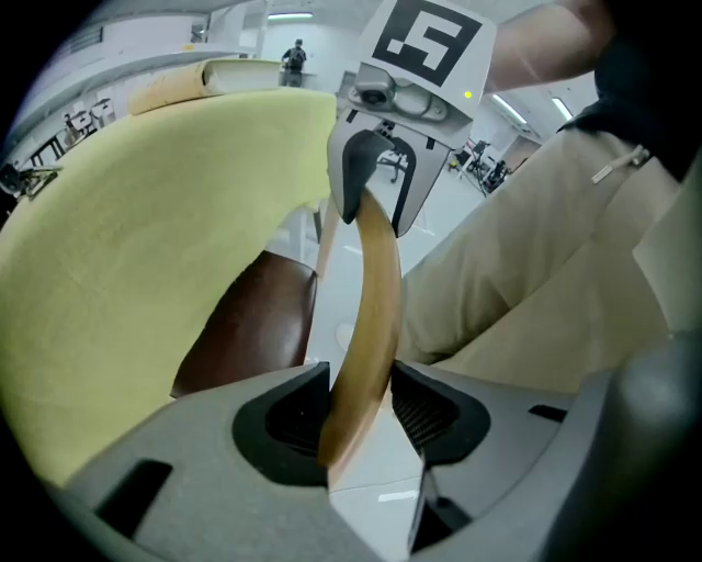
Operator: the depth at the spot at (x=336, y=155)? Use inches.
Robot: 5.0 in, roughly.
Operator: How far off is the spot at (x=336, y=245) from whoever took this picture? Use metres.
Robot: The camera is 1.147 m from the spot at (x=336, y=245).
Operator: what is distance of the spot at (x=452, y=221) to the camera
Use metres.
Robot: Somewhere near 1.860 m.
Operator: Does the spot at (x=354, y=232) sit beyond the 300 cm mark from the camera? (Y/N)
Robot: N.
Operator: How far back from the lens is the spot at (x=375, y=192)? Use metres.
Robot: The spot at (x=375, y=192) sits about 1.640 m away.
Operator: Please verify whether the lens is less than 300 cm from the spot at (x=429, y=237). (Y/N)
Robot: Y.
